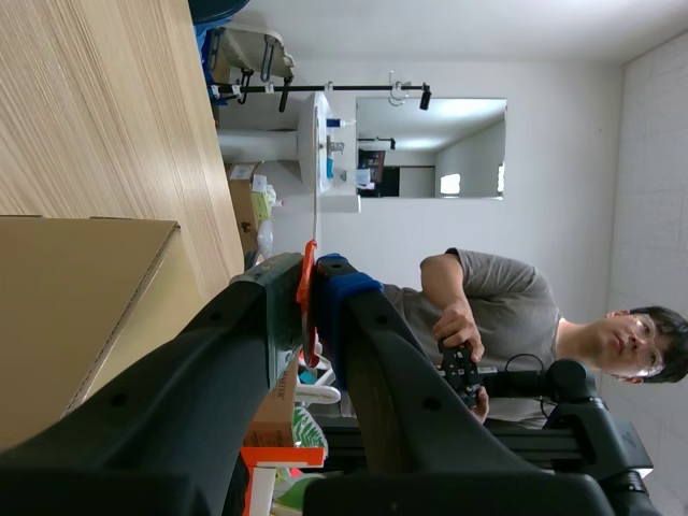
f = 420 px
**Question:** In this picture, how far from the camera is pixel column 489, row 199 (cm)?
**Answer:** The camera is 250.0 cm from pixel column 489, row 199.

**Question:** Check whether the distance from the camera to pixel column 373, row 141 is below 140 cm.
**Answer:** No

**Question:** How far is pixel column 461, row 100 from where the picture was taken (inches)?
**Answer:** Roughly 94.5 in from the viewpoint.

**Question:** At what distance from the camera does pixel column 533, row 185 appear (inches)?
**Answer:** It's roughly 97.3 in from the lens.

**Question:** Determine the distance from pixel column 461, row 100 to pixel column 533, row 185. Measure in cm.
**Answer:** The distance is about 65.5 cm.

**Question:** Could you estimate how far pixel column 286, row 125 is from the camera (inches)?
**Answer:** 92.8 in.

